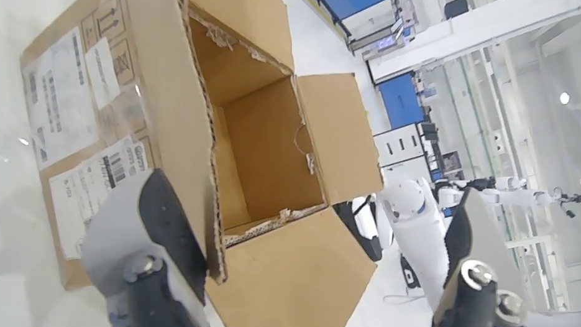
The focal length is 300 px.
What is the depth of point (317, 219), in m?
0.413
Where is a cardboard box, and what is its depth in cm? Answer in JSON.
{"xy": [219, 79], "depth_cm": 45.9}
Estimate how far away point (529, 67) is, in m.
6.998
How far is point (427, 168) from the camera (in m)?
3.080
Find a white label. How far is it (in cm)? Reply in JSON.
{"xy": [78, 191], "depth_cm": 24.5}
